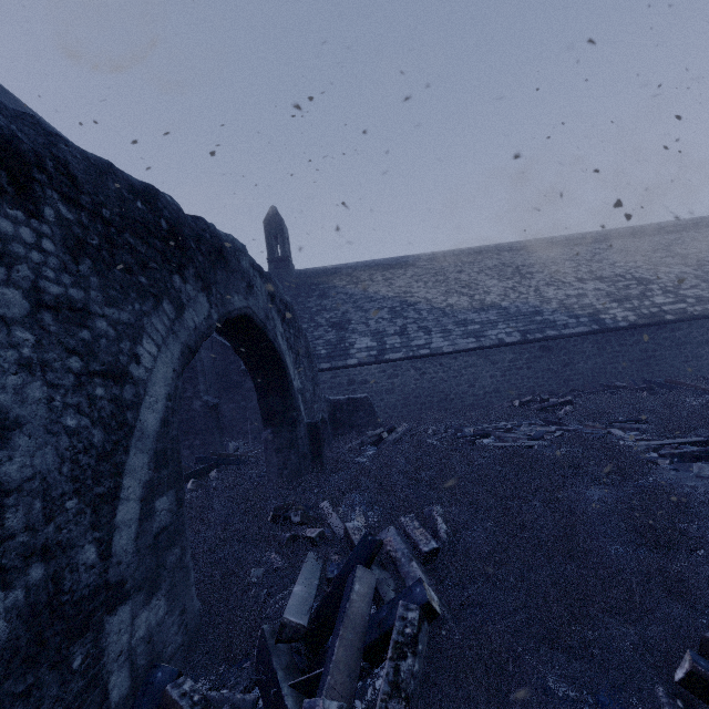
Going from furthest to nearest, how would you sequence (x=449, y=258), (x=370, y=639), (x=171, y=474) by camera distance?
(x=449, y=258) → (x=171, y=474) → (x=370, y=639)

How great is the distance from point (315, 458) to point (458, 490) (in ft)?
11.3

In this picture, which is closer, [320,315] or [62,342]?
[62,342]

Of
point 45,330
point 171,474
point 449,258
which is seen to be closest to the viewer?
point 45,330

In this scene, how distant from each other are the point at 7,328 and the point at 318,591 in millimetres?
3611

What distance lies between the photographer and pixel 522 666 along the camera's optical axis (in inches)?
98.0

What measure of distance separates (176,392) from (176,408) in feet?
0.49

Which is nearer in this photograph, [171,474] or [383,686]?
[383,686]

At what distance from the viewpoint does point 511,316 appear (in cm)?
1614

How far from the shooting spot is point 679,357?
1506 centimetres

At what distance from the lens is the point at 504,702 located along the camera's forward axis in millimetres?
2307

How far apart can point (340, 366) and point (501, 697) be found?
41.3 feet

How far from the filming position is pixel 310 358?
10172 millimetres

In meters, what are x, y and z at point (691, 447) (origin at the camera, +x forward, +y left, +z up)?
(6.98, -6.65, -1.82)

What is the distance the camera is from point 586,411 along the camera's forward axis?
34.4ft

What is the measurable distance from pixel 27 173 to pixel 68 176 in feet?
1.16

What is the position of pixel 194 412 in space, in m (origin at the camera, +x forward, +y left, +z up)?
(10.78, 4.87, -1.77)

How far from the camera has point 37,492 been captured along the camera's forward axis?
76.9 inches

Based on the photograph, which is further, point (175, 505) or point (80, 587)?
point (175, 505)

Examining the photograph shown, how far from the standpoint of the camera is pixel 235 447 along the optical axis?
42.4ft

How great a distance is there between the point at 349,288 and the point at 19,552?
1815 cm

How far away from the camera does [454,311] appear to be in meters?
16.8

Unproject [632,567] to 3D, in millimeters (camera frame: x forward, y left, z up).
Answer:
(3387, -2651, -2037)
